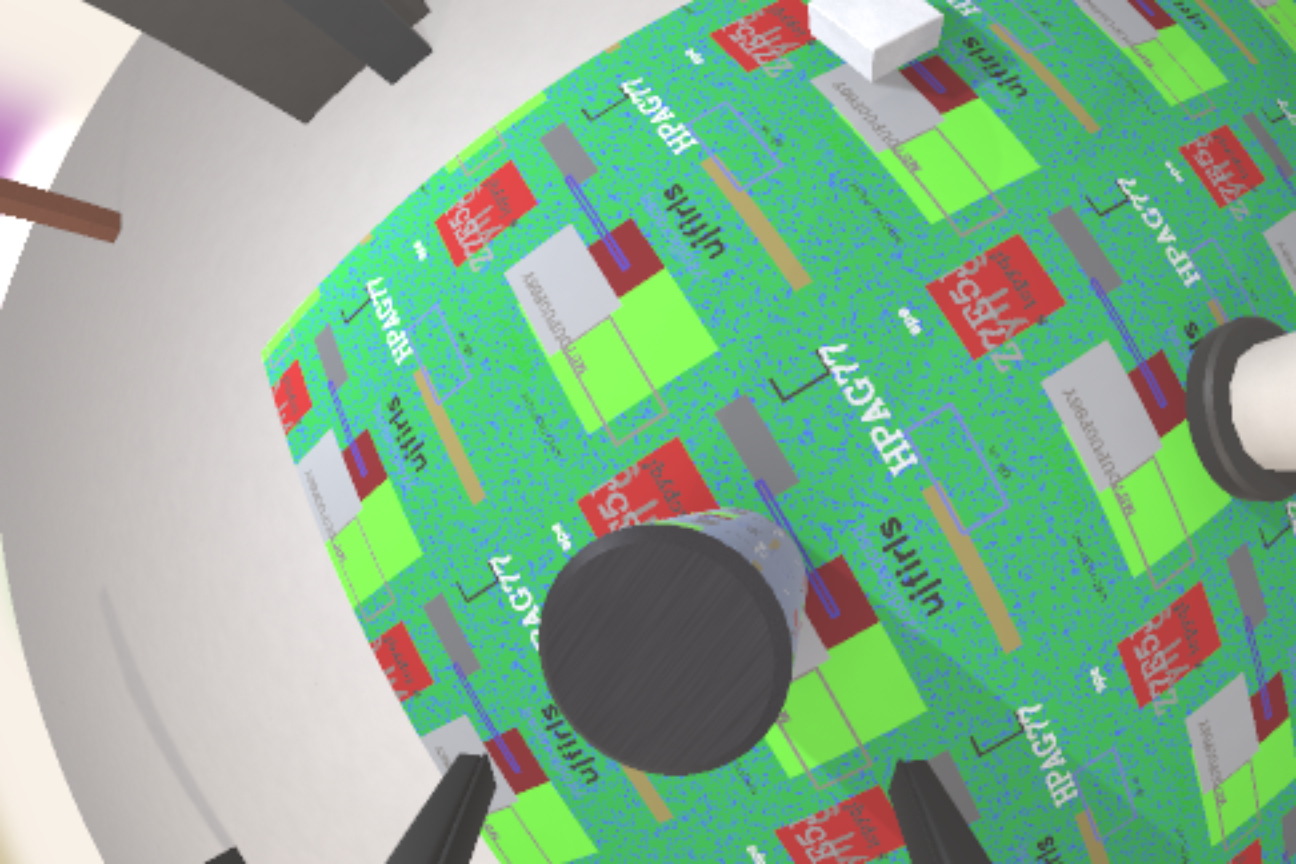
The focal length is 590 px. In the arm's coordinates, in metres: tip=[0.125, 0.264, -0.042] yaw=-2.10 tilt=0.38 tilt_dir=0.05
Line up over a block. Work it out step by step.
Block: pixel (876, 25)
Going straight down, the gripper lands at: (710, 744)
Gap right in the image ≈ 0.060 m
Gap up in the image ≈ 0.288 m
Image right, in the arm's axes = (cos(yaw), sin(yaw)) = (cos(-2.10), sin(-2.10)) = (-0.505, -0.863)
Image up, in the arm's axes = (-sin(yaw), cos(yaw)) = (0.863, -0.505)
Move = gap right × image right + gap up × image up = 0.060 × (-0.505, -0.863) + 0.288 × (0.863, -0.505) = (0.218, -0.197) m
Target = tip + move = (0.125, 0.264) + (0.218, -0.197) = (0.343, 0.067) m
Length of the move = √(0.218² + (-0.197)²) = 0.294 m
Lined up before moving (within 0.02 m)? 0.294 ≥ 0.02, so no
